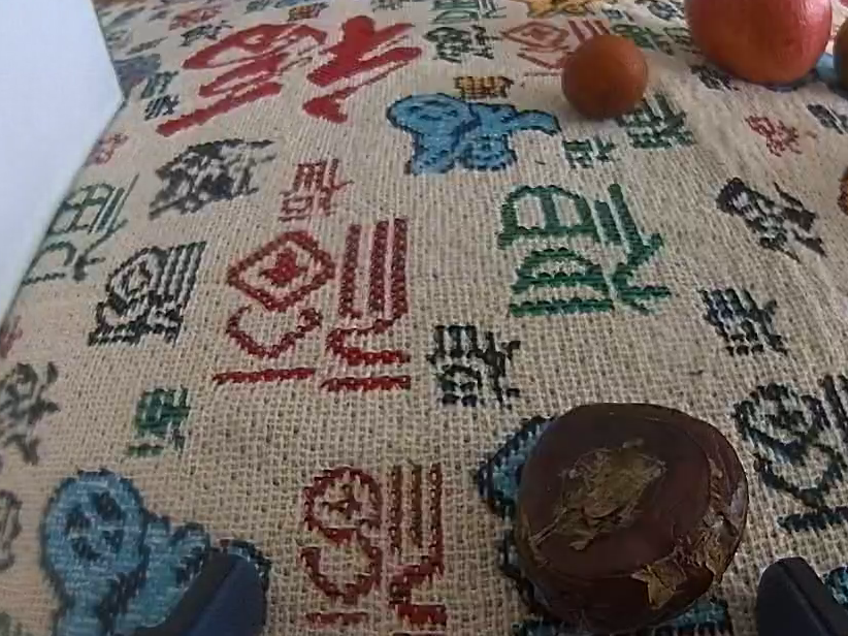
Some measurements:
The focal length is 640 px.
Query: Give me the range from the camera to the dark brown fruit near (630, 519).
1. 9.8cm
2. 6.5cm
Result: 1
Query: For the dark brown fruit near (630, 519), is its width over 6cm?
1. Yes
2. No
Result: 2
